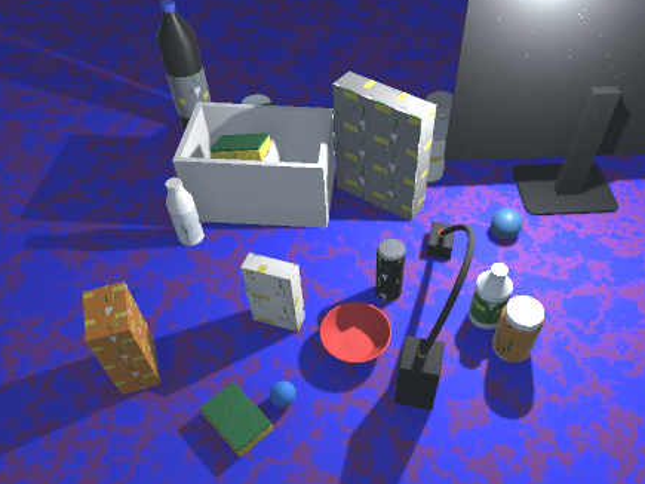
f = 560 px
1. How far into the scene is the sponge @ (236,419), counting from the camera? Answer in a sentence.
From the viewpoint of this photo, the sponge @ (236,419) is 92.7 cm away.
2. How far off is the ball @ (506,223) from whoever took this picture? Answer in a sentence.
The camera depth at the ball @ (506,223) is 115.9 cm.
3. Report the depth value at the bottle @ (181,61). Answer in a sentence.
Looking through the camera, the bottle @ (181,61) is about 135.8 cm away.
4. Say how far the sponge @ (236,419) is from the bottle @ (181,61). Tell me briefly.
Straight-line distance, the sponge @ (236,419) to the bottle @ (181,61): 84.5 cm.
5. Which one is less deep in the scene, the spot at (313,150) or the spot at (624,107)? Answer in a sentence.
In the depth comparison of the spot at (313,150) and the spot at (624,107), the closer one is the spot at (624,107).
